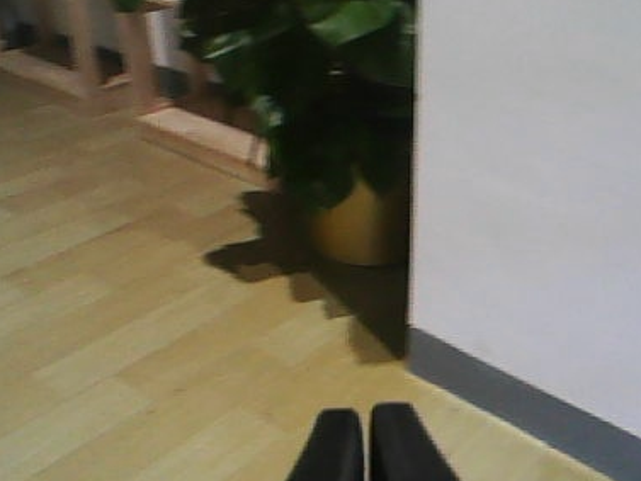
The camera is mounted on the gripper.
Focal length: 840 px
From the camera's point of view, is point (563, 378) more than 7 feet away? Write 1 for yes and 0 for no. Answer: 0
From the camera's point of view, is point (75, 408) more than 3 feet away? Write 1 for yes and 0 for no. Answer: 1
From the camera's point of view, is point (551, 218) more than 6.2 feet away? Write 1 for yes and 0 for no. Answer: 0
From the camera's point of view, is point (247, 357) more than 9.9 feet away? Write 1 for yes and 0 for no. Answer: 0
From the camera's point of view, is point (619, 311) more than 1.6 feet away? Write 1 for yes and 0 for no. Answer: 1
From the camera's point of view, is point (500, 480) more than 5.9 feet away? Write 1 for yes and 0 for no. Answer: 0
